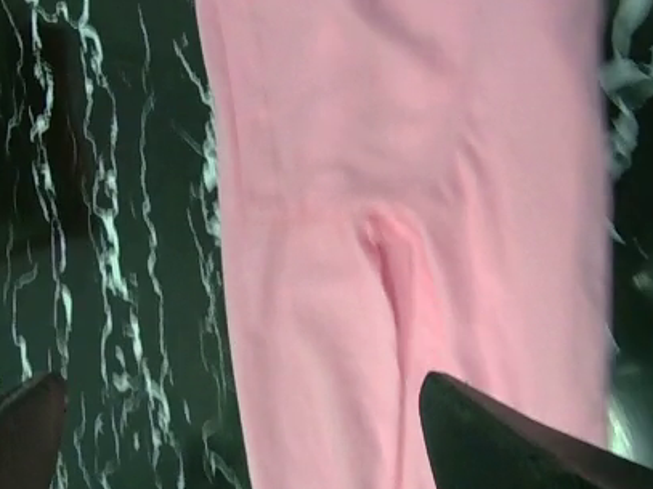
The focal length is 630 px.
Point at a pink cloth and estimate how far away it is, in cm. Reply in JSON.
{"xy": [403, 61], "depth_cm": 34.2}
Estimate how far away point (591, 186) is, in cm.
30.9
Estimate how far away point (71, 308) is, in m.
0.50
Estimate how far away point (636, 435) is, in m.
0.32
